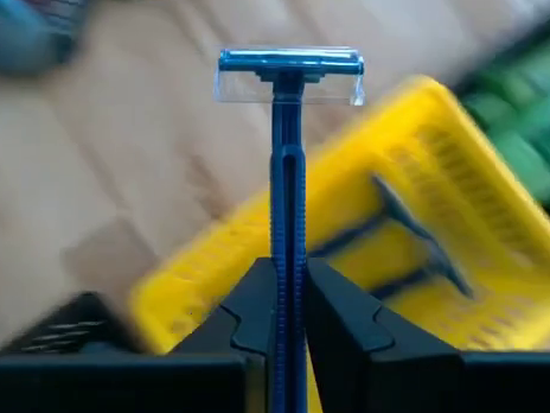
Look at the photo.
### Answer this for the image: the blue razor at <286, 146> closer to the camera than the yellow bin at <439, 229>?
yes

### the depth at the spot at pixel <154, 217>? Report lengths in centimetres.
about 19.7 centimetres

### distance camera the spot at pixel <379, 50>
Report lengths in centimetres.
about 22.6 centimetres

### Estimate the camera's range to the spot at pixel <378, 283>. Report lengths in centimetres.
about 19.8 centimetres

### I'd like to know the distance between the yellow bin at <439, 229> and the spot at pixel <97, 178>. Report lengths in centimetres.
about 17.7 centimetres

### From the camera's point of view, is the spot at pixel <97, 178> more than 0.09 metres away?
yes

